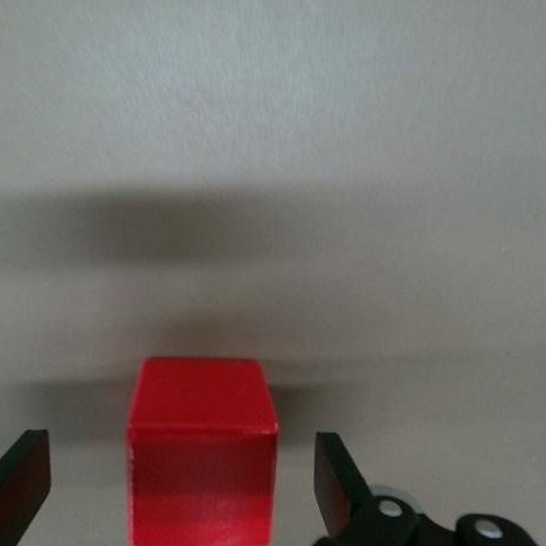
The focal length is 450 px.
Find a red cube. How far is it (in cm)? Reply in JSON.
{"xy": [201, 420], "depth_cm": 14.0}
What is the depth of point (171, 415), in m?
0.14
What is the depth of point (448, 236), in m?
0.17
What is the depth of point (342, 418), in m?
0.19
